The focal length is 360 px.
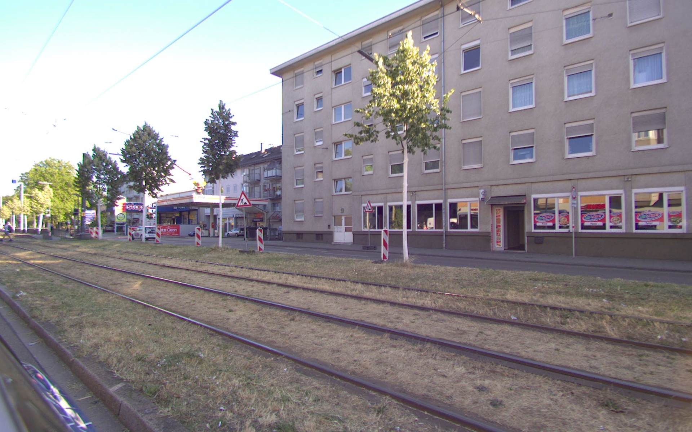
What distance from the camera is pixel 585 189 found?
1678 centimetres

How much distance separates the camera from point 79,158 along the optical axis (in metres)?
35.7

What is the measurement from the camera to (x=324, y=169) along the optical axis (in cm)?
2759

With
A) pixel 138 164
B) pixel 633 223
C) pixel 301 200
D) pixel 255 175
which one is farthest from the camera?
pixel 255 175

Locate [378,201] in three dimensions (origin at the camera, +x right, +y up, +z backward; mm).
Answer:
(2553, 852, -24378)

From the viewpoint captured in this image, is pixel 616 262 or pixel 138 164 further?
pixel 138 164

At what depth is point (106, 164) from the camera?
30828mm

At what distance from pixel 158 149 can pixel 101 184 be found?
9.08 metres

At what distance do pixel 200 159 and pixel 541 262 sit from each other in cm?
1644

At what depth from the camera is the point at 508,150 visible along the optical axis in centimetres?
1897

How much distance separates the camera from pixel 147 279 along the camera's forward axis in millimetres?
9555

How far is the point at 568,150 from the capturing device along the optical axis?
17334mm

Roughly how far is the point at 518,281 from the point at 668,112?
42.5 feet

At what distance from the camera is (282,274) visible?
10625mm

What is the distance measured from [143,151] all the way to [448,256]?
68.1 ft

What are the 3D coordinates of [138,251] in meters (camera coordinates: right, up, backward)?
(-11.77, -2.06, -20.96)

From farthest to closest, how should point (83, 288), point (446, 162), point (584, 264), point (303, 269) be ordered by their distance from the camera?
1. point (446, 162)
2. point (584, 264)
3. point (303, 269)
4. point (83, 288)

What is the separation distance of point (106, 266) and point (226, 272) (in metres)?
5.45

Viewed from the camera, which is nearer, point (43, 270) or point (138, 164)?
point (43, 270)

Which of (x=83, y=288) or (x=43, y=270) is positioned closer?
(x=83, y=288)

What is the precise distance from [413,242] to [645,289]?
51.4 feet

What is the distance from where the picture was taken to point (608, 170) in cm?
1614

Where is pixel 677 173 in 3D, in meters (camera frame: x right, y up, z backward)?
(13.80, 1.64, -14.75)
